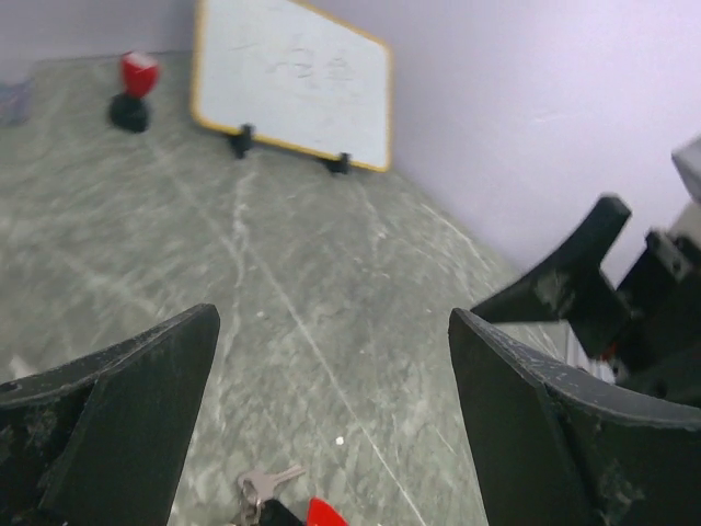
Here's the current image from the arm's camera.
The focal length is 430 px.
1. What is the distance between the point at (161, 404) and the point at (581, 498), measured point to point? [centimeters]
Somewhere around 9.3 cm.
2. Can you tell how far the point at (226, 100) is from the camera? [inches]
About 20.1 in from the camera.
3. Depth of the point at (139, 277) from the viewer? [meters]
It's roughly 0.354 m from the lens.
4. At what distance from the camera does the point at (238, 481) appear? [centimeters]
Its depth is about 29.2 cm.
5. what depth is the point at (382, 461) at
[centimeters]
Close to 36.0 cm.
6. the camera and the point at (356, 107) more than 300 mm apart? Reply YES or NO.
YES.
